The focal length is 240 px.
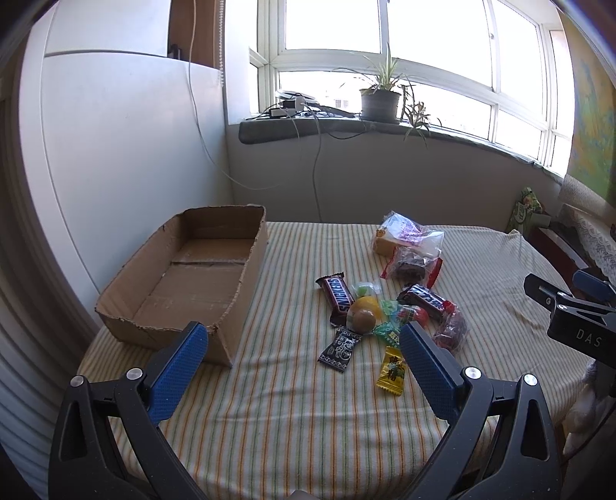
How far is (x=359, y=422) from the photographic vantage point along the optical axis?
0.163 meters

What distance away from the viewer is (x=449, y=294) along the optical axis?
293 mm

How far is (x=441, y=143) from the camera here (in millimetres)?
643

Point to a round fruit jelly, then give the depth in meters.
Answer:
(364, 314), 0.246 meters

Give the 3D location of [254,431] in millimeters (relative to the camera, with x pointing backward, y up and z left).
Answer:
(-157, -149, 42)

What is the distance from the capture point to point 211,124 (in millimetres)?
582

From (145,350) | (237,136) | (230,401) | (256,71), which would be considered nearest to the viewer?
(230,401)

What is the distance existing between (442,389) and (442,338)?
16.7 cm

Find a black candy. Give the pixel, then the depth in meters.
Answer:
(339,348), 0.222 meters

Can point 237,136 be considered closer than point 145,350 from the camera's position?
No

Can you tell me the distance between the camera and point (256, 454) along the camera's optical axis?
0.459ft

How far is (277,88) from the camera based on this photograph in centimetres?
118.4

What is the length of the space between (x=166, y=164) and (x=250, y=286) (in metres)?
0.347

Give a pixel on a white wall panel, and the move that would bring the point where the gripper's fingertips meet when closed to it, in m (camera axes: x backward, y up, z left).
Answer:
(127, 153), offset (-0.158, 0.207, 0.295)

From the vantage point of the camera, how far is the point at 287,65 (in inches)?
42.62

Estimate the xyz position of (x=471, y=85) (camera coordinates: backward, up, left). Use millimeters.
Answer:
(-964, 1137, -1119)

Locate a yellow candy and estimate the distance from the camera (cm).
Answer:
[392,369], 19.8 cm

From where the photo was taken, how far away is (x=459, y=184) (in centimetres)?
71.3

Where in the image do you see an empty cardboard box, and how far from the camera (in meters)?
(200, 277), 0.326 meters

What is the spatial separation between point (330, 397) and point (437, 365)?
0.149 meters

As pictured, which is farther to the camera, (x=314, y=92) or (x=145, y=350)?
(x=314, y=92)

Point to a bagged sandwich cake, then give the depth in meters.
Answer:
(404,234), 0.355 meters

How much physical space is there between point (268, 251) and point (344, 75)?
1.369 meters
